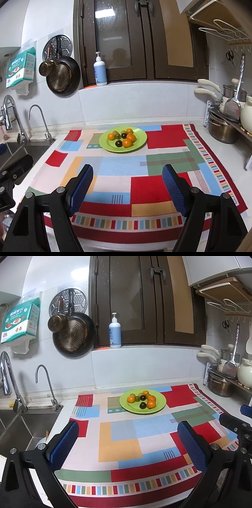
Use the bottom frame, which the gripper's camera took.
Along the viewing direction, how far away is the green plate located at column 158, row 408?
484 millimeters.
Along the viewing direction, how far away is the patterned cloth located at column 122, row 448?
321 millimeters.
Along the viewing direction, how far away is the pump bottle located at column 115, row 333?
553 millimeters.
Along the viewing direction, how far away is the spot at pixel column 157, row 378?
668 millimeters.
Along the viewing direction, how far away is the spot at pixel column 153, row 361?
626 millimeters.
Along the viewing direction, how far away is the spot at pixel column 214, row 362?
654 millimeters.
